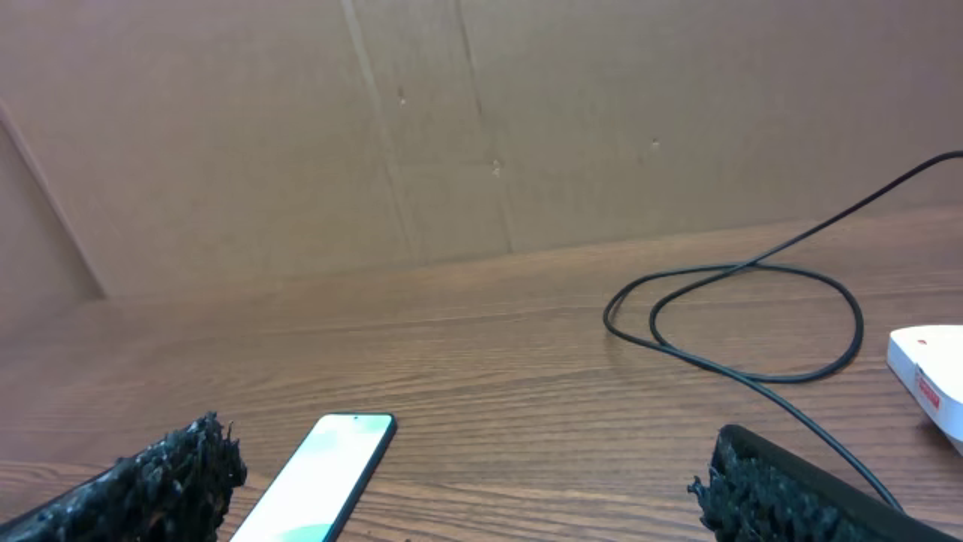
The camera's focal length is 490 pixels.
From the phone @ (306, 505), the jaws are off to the right as seen in the photo.
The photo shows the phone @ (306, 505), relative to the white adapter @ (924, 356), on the left.
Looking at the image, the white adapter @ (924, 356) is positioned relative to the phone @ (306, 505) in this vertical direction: up.
